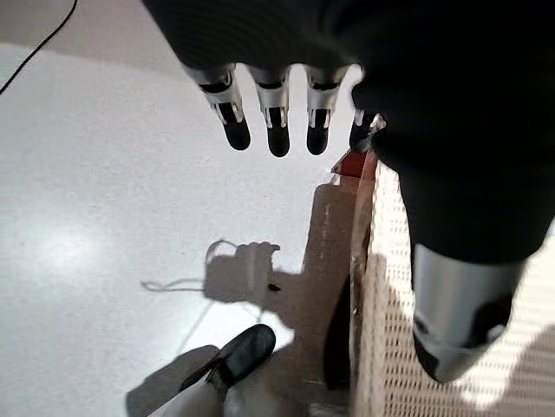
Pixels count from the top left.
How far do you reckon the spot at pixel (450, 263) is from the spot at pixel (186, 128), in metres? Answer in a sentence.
Measured point to point, the spot at pixel (450, 263) and the spot at pixel (186, 128) are 0.681 meters apart.
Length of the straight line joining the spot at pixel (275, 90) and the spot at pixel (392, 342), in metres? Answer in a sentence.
The distance separating the spot at pixel (275, 90) and the spot at pixel (392, 342) is roughly 0.258 meters.
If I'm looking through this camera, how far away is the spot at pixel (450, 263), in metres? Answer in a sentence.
The spot at pixel (450, 263) sits 0.070 meters from the camera.
